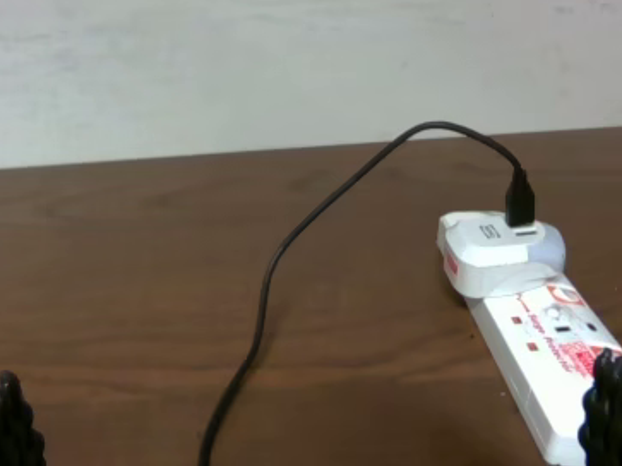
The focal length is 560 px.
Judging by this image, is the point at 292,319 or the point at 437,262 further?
the point at 437,262

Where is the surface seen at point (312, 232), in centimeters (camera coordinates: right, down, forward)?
(0.1, -0.1, 46.6)

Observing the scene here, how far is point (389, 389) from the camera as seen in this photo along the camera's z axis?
31.5 centimetres

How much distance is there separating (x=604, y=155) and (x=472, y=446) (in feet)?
1.322

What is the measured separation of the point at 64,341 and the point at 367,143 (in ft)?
1.251

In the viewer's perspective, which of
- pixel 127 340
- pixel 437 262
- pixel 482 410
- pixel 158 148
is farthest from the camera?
pixel 158 148

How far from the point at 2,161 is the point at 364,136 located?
0.402m

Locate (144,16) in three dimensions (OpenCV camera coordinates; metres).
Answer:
(-0.163, -0.213, 0.537)

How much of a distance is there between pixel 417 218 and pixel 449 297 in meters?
0.109

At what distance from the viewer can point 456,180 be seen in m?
0.533

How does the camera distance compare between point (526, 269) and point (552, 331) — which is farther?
point (526, 269)

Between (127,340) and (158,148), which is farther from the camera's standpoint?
(158,148)

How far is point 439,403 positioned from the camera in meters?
0.305

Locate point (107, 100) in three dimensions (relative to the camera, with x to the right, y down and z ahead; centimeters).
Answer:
(-21.5, -14.0, 57.7)

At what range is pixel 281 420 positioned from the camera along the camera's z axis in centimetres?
30.1

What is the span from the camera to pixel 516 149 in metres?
0.586

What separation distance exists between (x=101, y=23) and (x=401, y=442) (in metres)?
0.475

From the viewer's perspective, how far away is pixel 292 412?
0.305 m

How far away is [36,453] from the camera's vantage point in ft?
0.317

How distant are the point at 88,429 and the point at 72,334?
0.284ft

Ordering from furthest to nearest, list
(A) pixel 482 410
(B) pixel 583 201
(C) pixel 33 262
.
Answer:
(B) pixel 583 201 > (C) pixel 33 262 > (A) pixel 482 410

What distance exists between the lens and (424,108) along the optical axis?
605 mm

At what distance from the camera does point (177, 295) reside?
0.400 meters
